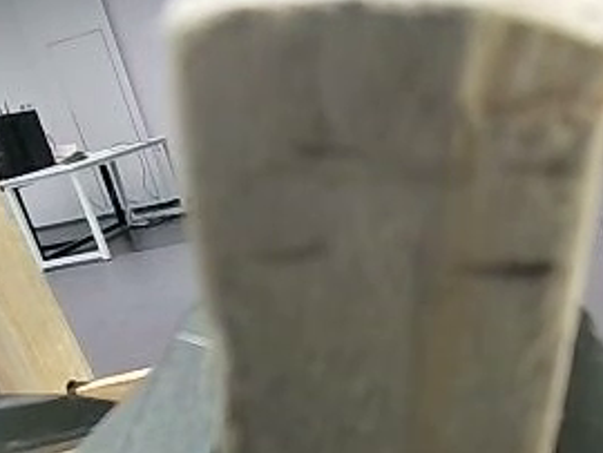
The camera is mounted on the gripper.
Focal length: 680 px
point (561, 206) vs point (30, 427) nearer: Point (561, 206)
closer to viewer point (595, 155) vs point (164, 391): Point (595, 155)
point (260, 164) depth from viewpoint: 55 millimeters
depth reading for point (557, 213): 53 millimeters
